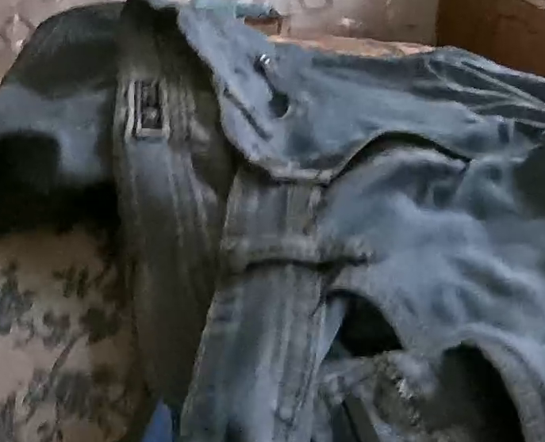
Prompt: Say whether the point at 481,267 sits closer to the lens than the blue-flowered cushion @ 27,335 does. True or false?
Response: false

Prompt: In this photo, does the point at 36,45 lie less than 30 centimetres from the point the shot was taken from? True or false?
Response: false

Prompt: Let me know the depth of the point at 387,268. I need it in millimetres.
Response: 185 millimetres

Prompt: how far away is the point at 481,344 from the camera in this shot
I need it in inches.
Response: 6.4 inches

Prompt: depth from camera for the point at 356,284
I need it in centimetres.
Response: 17.3 centimetres

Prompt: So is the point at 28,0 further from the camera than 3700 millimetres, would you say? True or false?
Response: false

